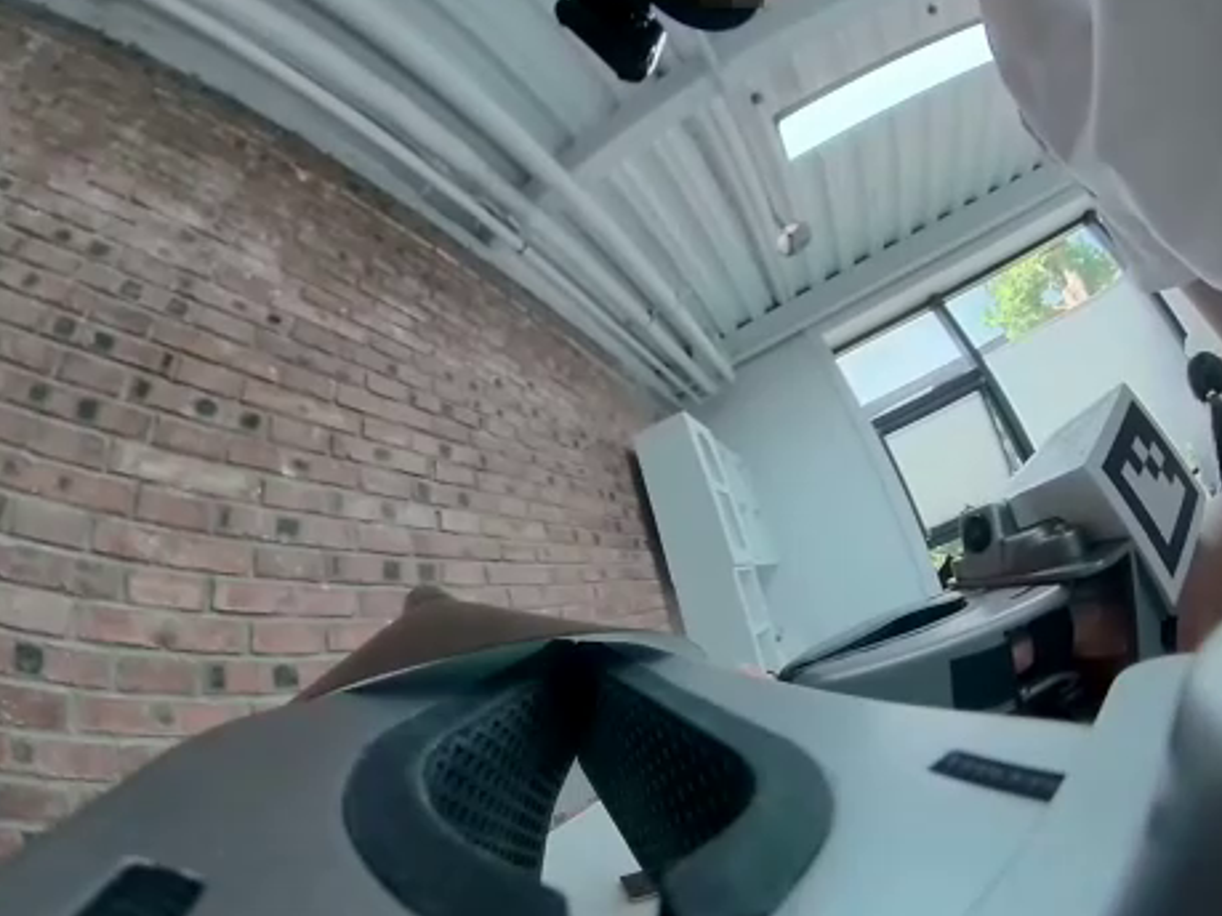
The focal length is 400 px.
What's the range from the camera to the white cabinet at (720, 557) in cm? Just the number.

138.9

